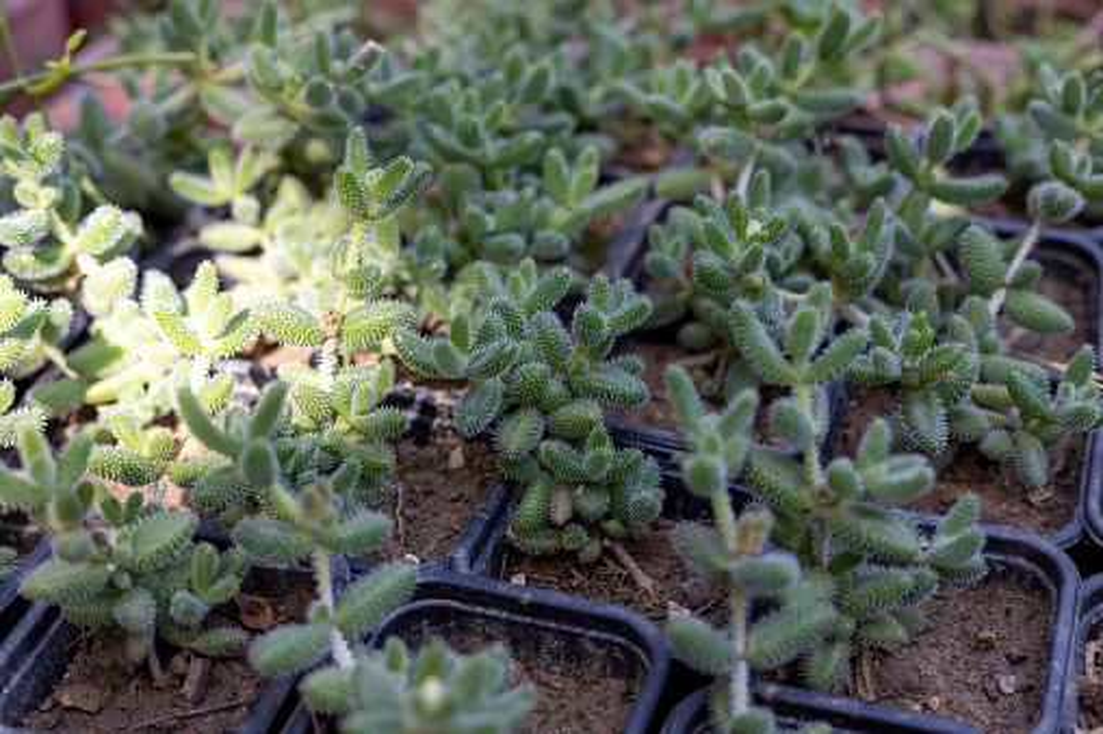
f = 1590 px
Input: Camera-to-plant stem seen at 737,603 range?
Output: Roughly 0.341 m.
